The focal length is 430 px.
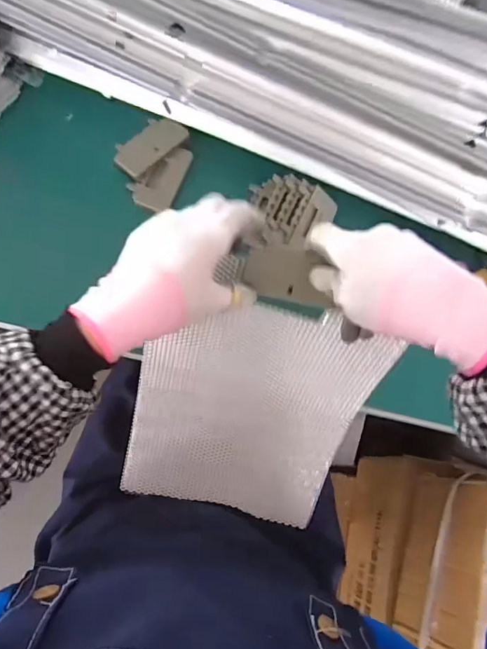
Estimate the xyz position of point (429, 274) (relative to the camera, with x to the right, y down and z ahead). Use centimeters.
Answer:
(12.3, -2.7, 31.6)

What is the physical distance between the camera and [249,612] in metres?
0.249

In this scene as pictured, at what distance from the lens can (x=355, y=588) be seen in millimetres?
820

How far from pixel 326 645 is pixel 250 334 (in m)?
0.331

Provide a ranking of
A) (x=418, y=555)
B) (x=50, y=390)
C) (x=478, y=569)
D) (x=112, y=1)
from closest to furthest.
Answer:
(x=50, y=390) < (x=112, y=1) < (x=478, y=569) < (x=418, y=555)

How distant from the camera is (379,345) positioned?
473 mm

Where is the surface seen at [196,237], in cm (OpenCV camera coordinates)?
(-3.7, -5.9, 34.0)

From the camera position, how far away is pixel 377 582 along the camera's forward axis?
76.0cm

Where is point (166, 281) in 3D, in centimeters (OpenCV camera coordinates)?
(-5.9, -2.7, 33.1)

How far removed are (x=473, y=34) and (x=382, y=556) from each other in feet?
2.536

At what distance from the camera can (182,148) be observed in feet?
1.866

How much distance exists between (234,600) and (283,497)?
302mm

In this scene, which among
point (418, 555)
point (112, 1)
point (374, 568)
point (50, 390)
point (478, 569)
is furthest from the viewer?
point (374, 568)

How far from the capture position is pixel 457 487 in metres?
0.666

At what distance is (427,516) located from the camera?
0.694 meters

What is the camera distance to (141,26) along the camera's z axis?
20.44 inches

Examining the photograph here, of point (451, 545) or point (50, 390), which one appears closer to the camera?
point (50, 390)

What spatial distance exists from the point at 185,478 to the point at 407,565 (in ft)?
1.423

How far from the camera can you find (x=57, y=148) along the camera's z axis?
63.9cm

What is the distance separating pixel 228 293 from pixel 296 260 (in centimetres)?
7.0

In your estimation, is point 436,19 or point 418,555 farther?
point 418,555

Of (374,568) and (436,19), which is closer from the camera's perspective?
(436,19)

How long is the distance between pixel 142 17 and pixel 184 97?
0.088 m
